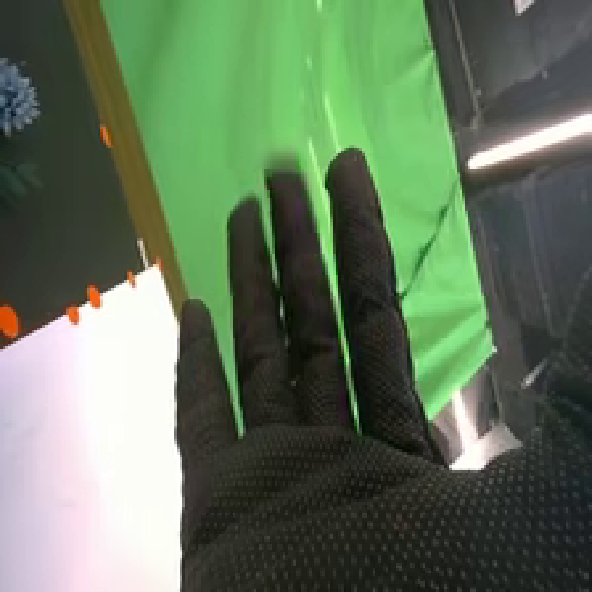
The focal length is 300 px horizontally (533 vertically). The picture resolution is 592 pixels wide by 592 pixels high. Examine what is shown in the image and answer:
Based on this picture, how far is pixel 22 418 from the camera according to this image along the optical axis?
184 millimetres

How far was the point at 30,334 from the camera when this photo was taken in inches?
8.06

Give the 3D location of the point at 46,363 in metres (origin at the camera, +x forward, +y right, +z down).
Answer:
(0.211, -0.180, 0.028)

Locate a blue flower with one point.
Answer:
(17, 99)

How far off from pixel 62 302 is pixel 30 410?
0.220 ft

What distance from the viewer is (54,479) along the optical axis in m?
0.19

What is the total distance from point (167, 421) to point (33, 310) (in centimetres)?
16.3

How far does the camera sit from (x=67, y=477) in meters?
0.20

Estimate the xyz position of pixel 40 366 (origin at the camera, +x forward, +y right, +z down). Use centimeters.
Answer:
(20.6, -17.9, 2.8)

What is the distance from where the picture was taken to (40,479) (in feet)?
0.60

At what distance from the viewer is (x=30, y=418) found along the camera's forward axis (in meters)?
0.19

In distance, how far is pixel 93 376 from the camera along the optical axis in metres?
0.25

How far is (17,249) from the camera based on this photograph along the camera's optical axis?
0.21m
